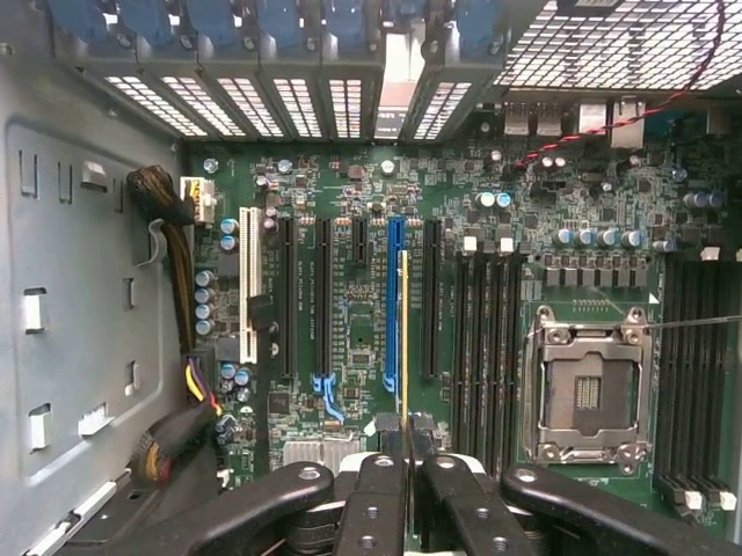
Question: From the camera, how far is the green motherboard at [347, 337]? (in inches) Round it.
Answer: Around 11 inches

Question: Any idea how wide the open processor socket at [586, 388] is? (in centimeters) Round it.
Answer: Around 8 centimeters

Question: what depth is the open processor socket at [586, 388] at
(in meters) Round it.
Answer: Around 0.27 meters

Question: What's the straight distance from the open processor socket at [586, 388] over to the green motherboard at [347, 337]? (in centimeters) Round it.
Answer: Around 15 centimeters

